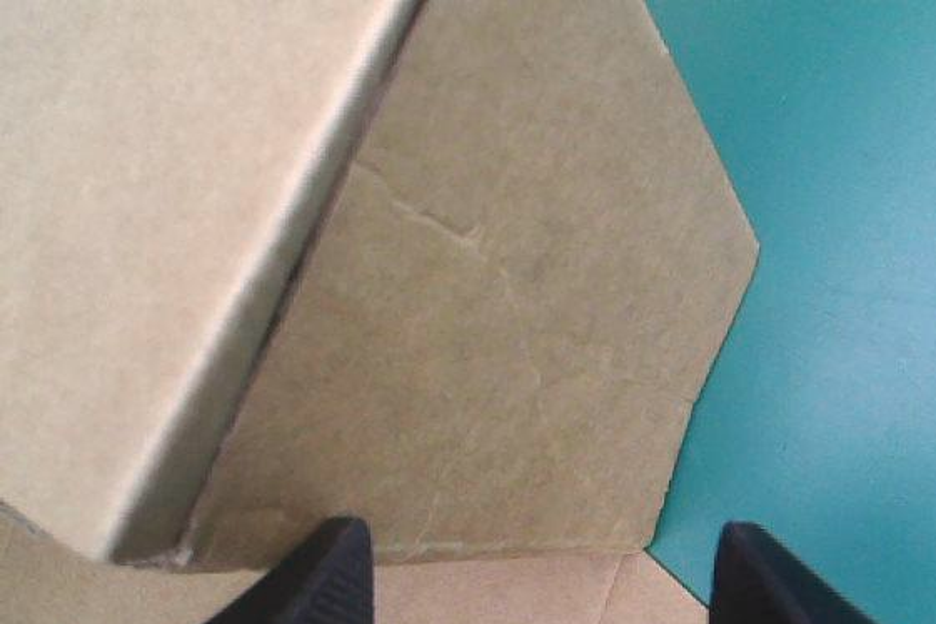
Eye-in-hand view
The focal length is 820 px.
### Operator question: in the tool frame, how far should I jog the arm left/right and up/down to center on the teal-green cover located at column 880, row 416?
9.8 centimeters right, 2.6 centimeters down

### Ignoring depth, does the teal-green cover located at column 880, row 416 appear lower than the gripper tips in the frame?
no

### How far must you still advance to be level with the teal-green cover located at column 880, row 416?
11.5 centimeters

